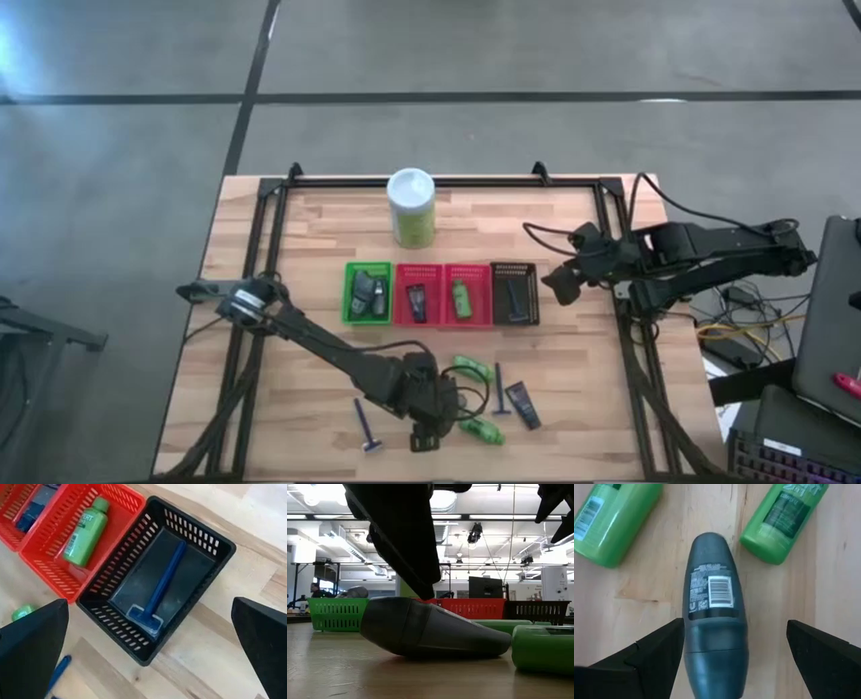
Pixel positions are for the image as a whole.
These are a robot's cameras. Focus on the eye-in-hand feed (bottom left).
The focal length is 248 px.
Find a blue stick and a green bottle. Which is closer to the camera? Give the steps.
Blue stick: at (165, 581), depth ~ 30.0 cm
Green bottle: at (83, 529), depth ~ 33.4 cm
Compare the depths: 30.0 < 33.4
Closer: blue stick
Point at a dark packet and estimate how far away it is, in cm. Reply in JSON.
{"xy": [40, 498], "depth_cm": 38.0}
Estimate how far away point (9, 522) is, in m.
0.407
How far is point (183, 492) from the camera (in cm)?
32.9
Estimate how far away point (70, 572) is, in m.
0.359
